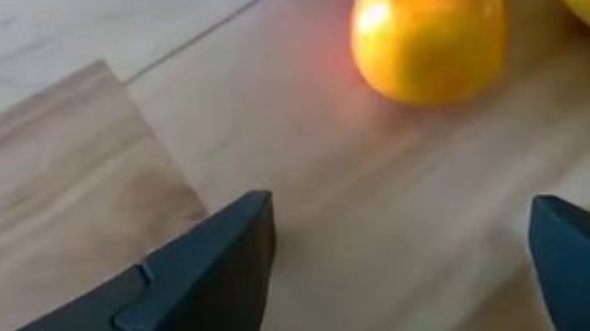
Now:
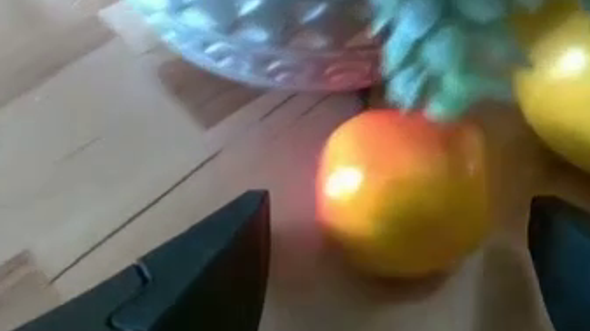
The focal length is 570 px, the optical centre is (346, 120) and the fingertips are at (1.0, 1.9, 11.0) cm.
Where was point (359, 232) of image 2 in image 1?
[384, 59]
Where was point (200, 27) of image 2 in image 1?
out of view
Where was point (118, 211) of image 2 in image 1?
[180, 33]
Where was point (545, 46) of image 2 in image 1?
out of view
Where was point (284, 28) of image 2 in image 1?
out of view
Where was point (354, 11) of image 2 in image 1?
out of view
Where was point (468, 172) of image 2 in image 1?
[484, 13]
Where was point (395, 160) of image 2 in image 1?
out of view
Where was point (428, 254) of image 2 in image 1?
[445, 83]
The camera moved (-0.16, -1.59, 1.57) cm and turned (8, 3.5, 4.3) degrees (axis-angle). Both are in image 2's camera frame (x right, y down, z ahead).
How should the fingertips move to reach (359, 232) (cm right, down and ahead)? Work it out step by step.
Match in image 1: (384, 59)
Lens distortion: small
Without the rotation = (384, 59) rotated by (-8, -3.5, -4.3) degrees = (347, 137)
Disparity in y = 137 - 232 = -95 px
Pixels from centre = 137 - 120 = 17 px
Depth = (focal length * move down - pixels from centre * move ahead) / disparity = (570 * (-1.59) - 17 * 1.57) / (-95) = (-906.3 - 26.69) / (-95) = -932.99 / (-95) = 9.8 cm
Right of the camera = (x - centre x) * depth / focal length = (359 - 346) * 9.8 / 570 = 0.2 cm
Down from the camera = (y - centre y) * depth / focal length = (232 - 120) * 9.8 / 570 = 1.9 cm
From the fingertips = (right, down, depth) - fingertips = (0.2, 1.9, 9.8) - (1.0, 1.9, 11.0) = (-0.8, 0.0, -1.2) cm
Between the fingers? yes
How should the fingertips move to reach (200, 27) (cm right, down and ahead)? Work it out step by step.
Match in image 1: out of view, so can't triangulate
Estimated depth ~ 9.9 cm
Right of the camera = (x - centre x) * depth / focal length = (200 - 346) * 9.9 / 570 = -2.5 cm
Down from the camera = (y - centre y) * depth / focal length = (27 - 120) * 9.9 / 570 = -1.6 cm
From the fingertips = (right, down, depth) - fingertips = (-2.5, -1.6, 9.9) - (1.0, 1.9, 11.0) = (-3.5, -3.5, -1.1) cm
Between the fingers? no
